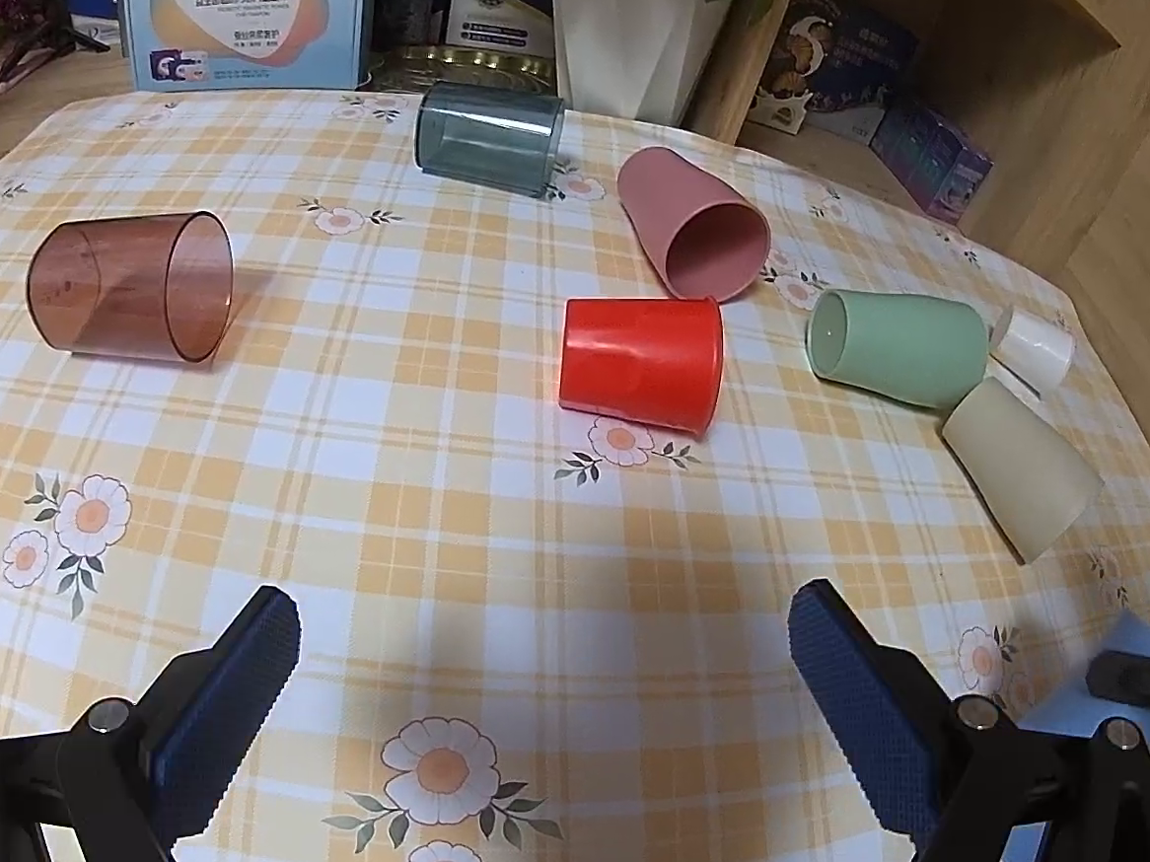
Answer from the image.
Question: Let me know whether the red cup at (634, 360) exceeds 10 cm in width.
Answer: No

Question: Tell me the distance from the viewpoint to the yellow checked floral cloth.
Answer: Around 18.8 cm.

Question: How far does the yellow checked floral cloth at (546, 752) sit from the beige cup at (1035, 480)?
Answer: They're about 29.9 cm apart.

